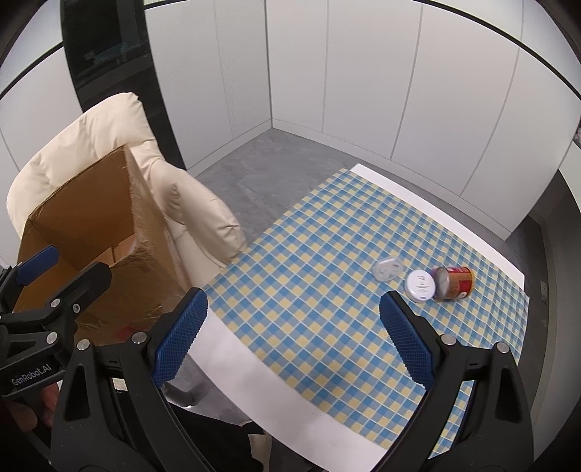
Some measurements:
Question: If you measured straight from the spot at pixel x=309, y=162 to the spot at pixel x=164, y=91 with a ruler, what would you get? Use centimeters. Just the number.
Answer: 91.3

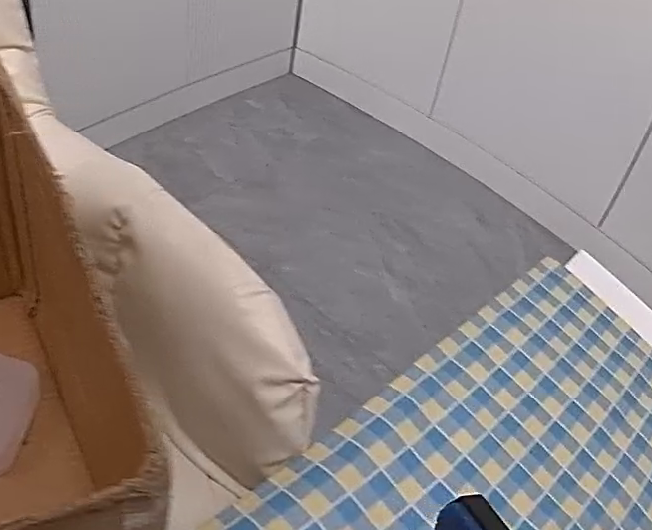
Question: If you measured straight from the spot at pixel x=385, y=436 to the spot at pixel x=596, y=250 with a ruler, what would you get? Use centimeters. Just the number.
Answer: 110.7

